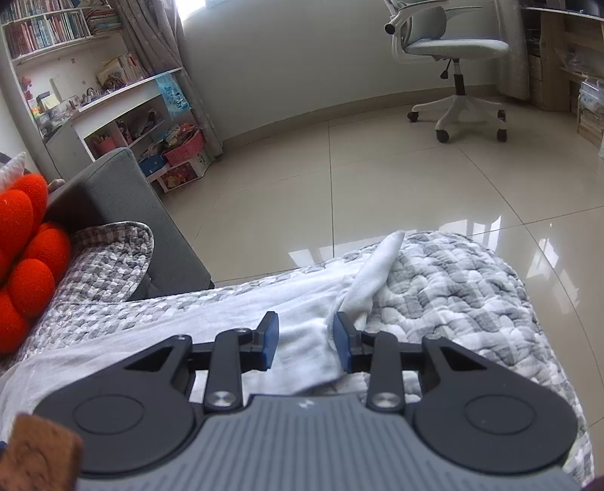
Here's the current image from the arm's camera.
How far does the camera sit from point (127, 288) (m)? Return JSON.
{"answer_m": 0.41}

Camera-to-point (196, 209) range (m)? Return JSON.
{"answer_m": 1.34}

How much distance separates the camera from point (216, 104) (m)? Return JSON.
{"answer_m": 1.65}

What distance separates point (476, 179) from the camera (m)? Return JSON.
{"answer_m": 0.84}

Which has more distance from the camera: point (241, 87) or point (135, 98)? Return JSON.
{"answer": "point (241, 87)"}

From where this photo was taken, how far away is point (340, 131) (m)? Return JSON.
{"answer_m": 1.51}

